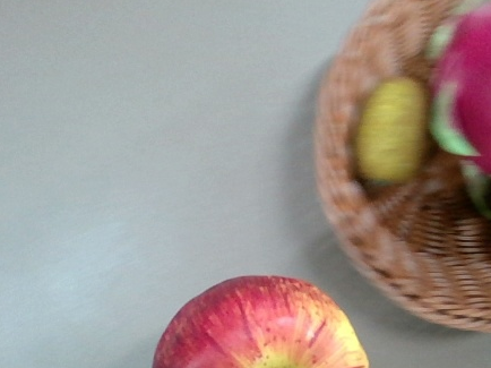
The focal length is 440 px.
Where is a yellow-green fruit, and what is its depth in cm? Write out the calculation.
Position in the image: (392, 139)
Edge pixels: (390, 182), (393, 79)
Span in pixels = sqrt((393 - 390)^2 + (182 - 79)^2) = 103 px
Real span ≈ 6.4 cm
Distance = focal length * real span / span in pixels = 440 * 6.4 / 103 = 27.3 cm
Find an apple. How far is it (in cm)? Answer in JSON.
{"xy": [260, 364], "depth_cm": 12.8}
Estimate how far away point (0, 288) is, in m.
0.343
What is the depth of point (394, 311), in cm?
34.8
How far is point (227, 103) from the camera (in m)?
0.331
